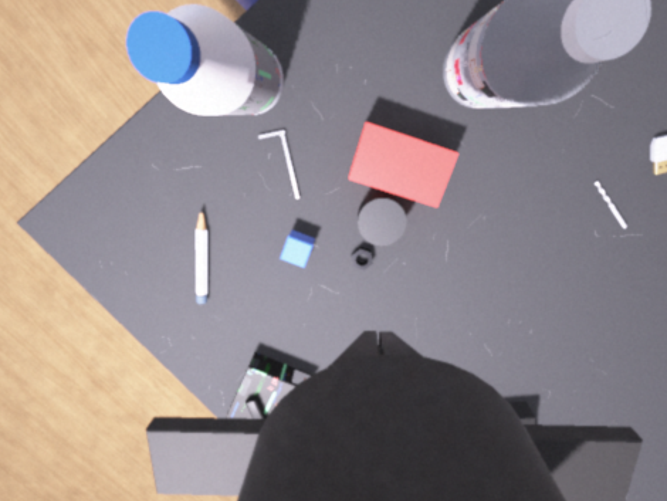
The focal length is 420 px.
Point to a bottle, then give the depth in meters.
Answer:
[545, 41], 0.200 meters

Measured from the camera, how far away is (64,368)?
4.591ft

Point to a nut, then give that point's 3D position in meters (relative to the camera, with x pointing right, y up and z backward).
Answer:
(362,264), at (0.029, -0.015, -0.409)

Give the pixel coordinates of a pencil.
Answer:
(202, 260)

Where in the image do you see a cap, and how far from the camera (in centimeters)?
[381, 219], 36.9 centimeters

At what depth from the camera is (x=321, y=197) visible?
15.68 inches

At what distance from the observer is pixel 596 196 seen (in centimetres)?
38.3

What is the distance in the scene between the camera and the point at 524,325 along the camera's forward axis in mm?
427

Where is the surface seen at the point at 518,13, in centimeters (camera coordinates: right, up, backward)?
(9.4, 11.9, -21.4)

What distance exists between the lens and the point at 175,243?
16.53 inches

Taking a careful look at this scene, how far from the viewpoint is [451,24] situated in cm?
34.9

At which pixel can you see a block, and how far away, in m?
[402,165], 0.352 m

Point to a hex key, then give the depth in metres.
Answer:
(287,156), 0.384 metres

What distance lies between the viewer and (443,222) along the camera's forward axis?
0.399 meters

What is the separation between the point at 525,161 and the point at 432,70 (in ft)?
0.383

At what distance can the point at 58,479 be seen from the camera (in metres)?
1.553

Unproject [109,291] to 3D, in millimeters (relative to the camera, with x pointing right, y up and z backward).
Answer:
(-230, -43, -440)
